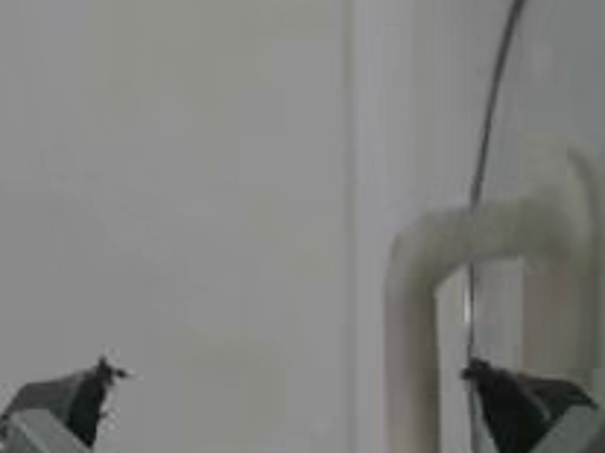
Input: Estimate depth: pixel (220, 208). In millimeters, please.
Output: 593 millimeters, roughly.
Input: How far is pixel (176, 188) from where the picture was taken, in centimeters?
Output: Maybe 58.8 centimeters.
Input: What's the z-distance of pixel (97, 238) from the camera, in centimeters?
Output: Pixel (97, 238) sits about 57.8 centimeters away.
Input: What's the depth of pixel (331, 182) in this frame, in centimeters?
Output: Depth: 60.8 centimeters.
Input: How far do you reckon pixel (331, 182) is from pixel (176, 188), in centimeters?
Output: roughly 9.7 centimeters
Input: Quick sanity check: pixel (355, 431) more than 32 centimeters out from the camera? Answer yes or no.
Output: yes
